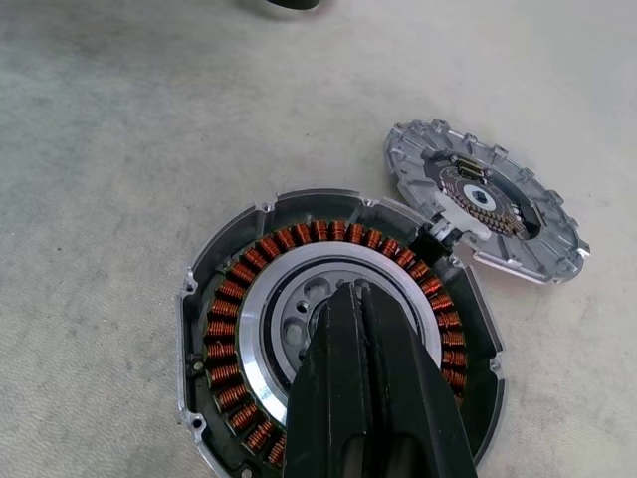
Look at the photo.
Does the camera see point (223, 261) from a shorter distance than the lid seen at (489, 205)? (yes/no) Yes
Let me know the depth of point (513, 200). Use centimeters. 17.6 centimeters
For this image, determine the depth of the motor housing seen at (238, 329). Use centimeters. 10.7 centimeters
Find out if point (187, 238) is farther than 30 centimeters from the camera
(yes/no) No
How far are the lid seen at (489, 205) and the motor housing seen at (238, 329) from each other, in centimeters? 11.7 centimeters
